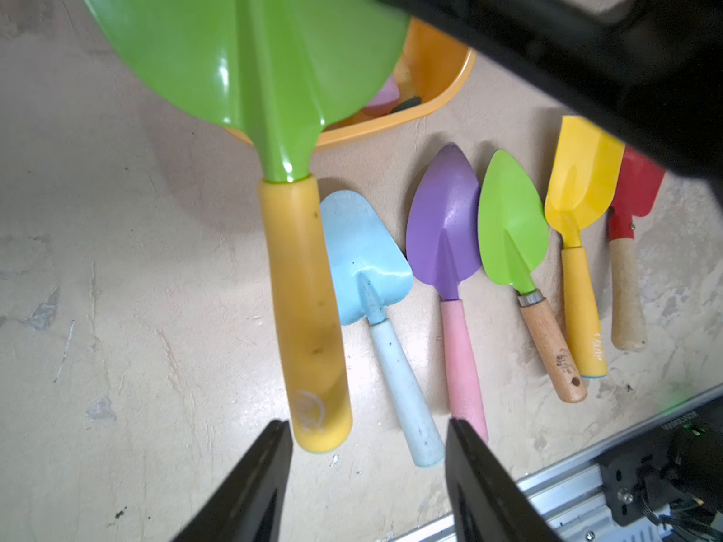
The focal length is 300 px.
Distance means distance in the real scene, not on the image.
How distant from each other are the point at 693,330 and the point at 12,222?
570 millimetres

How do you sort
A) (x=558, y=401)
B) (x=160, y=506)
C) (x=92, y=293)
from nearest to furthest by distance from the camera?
(x=92, y=293)
(x=160, y=506)
(x=558, y=401)

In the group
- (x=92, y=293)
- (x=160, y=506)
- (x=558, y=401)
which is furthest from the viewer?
(x=558, y=401)

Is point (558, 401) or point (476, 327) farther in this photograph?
point (558, 401)

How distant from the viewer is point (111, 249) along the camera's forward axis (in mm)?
202

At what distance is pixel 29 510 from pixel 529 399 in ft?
1.240

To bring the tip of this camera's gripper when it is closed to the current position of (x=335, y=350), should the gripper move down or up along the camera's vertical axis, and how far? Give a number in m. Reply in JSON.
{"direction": "up", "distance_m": 0.023}

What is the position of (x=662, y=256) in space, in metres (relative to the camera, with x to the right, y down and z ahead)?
(0.293, -0.014, 0.286)

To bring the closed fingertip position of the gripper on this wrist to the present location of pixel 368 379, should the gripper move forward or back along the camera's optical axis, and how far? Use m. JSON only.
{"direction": "forward", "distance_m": 0.146}

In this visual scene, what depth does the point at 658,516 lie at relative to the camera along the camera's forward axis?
296 mm

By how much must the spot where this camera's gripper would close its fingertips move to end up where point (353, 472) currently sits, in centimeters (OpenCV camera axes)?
(-0.9, 10.3, 15.1)

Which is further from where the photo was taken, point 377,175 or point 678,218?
point 678,218

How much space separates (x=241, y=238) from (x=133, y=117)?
97mm

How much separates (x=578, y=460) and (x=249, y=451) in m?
0.342

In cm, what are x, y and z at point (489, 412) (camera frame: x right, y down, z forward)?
(11.3, 11.6, 26.6)

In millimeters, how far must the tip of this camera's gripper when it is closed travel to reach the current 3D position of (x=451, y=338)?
153

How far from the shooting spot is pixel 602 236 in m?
0.271

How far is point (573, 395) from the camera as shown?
239 millimetres

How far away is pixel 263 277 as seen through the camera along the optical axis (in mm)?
221

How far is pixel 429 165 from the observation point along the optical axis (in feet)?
0.776

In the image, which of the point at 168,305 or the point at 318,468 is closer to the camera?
the point at 168,305

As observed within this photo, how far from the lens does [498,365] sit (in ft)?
0.864

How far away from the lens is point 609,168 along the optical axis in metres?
0.243

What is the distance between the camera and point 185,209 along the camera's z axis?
0.208 meters

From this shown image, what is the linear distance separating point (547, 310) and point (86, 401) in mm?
339

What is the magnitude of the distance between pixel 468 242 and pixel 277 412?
0.191 meters

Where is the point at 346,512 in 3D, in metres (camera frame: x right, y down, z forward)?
(-0.011, 0.182, 0.250)
